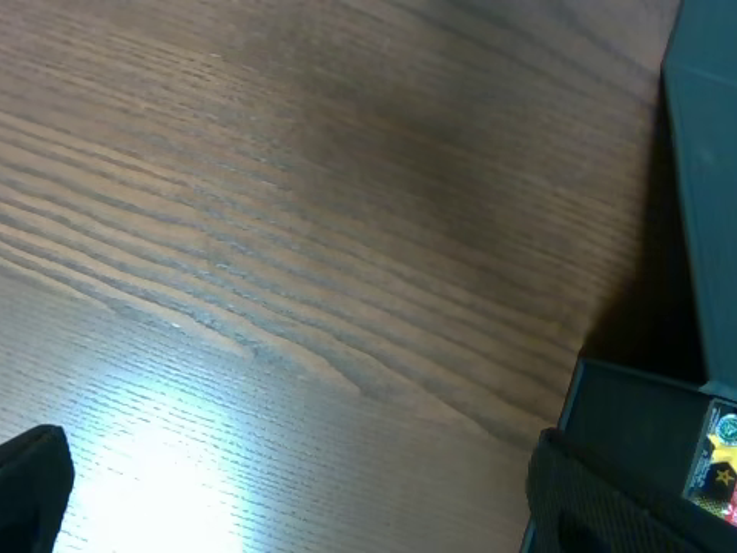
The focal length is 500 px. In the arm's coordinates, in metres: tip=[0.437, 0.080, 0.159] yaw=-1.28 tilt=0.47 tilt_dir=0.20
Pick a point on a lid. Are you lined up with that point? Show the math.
Lid: at (723, 66)
Spot straight below the gripper: (278, 346)
Offset right in the picture ~ 0.243 m
Offset up in the picture ~ 0.155 m
Picture right, in the arm's axes = (cos(yaw), sin(yaw)) = (cos(-1.28), sin(-1.28)) = (0.287, -0.958)
Picture up, in the arm's axes = (-sin(yaw), cos(yaw)) = (0.958, 0.287)
Move = offset right * picture right + offset up * picture up = 0.243 * (0.287, -0.958) + 0.155 * (0.958, 0.287) = (0.218, -0.188) m
New position = tip + move = (0.437, 0.080) + (0.218, -0.188) = (0.655, -0.108) m
Length of the move = sqrt(0.218**2 + (-0.188)**2) = 0.288 m
Lined up (within 0.02 m)? 0.288 >= 0.02, so no
